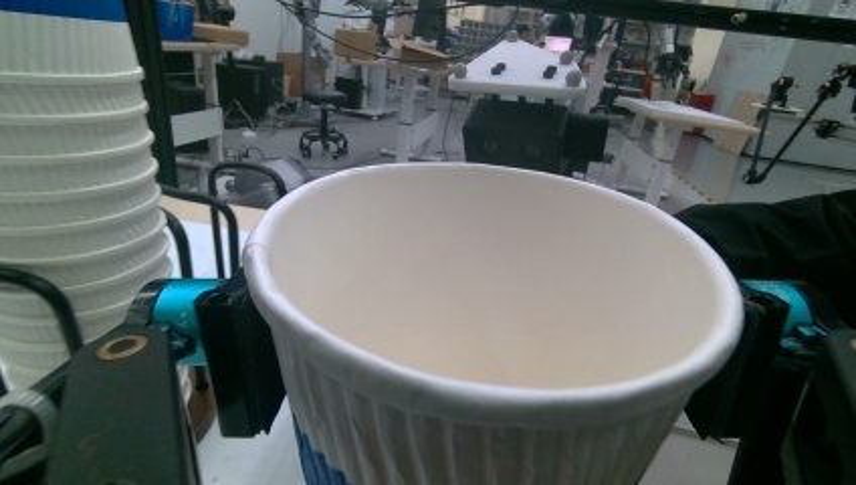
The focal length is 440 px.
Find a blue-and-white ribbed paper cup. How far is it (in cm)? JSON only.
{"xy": [453, 348], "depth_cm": 10.3}
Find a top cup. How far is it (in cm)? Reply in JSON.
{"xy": [67, 41], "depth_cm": 16.7}
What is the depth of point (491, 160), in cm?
18.7
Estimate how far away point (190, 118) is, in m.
2.304
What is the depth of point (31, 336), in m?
0.195
